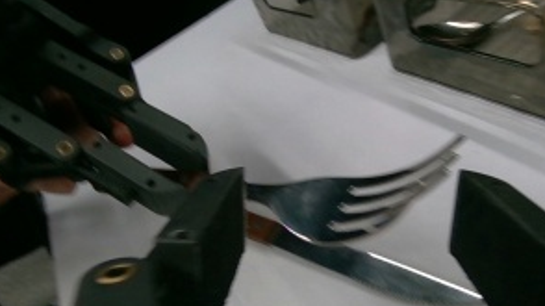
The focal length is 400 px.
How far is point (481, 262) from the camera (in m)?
0.09
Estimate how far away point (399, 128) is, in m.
0.24
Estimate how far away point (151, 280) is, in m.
0.07
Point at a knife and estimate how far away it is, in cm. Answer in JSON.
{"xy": [401, 282], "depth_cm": 17.5}
